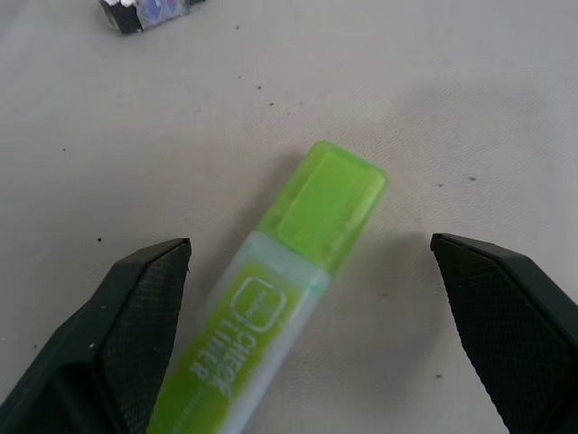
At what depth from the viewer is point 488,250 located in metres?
0.077

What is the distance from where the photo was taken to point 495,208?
0.107 m

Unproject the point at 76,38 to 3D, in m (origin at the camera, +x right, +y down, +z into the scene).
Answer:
(-0.080, -0.069, 0.136)

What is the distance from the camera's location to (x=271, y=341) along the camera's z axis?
0.082m

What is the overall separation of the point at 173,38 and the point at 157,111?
0.108 ft

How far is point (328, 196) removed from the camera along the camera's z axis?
3.66 inches

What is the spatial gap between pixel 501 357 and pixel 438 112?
7.9 centimetres

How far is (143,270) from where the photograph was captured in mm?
71

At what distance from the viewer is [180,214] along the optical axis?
110 millimetres

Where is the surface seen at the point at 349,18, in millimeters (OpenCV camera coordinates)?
(24, -74, 133)

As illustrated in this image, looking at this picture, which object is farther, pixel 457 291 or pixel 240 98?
pixel 240 98

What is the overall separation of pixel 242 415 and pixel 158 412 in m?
0.019

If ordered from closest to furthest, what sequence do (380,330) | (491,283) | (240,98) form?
(491,283), (380,330), (240,98)

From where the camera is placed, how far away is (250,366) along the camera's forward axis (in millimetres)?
80

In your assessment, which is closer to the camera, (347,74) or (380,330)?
(380,330)

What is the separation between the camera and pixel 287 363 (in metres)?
0.093

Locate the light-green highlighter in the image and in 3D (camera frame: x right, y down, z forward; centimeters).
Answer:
[276, 287], at (-0.2, 1.7, 8.6)
